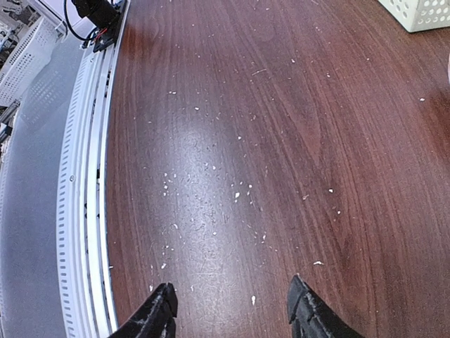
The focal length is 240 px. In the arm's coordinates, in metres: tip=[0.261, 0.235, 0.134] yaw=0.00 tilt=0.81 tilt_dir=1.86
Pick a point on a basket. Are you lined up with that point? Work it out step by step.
Basket: at (408, 10)
Spot straight below the gripper: (271, 271)
Error right in the image ~ 0.211 m
Error up in the image ~ 0.262 m
Image right, in the arm's axes = (cos(yaw), sin(yaw)) = (cos(0.00), sin(0.00)) = (1.000, 0.000)
Image up, in the arm's axes = (-sin(yaw), cos(yaw)) = (0.000, 1.000)
Move = error right * image right + error up * image up = 0.211 * (1.000, 0.000) + 0.262 * (0.000, 1.000) = (0.211, 0.262) m
New position = tip + move = (0.261, 0.235) + (0.211, 0.262) = (0.472, 0.497) m
Length of the move = sqrt(0.211**2 + 0.262**2) = 0.336 m
Lined up (within 0.02 m)? 0.336 >= 0.02, so no
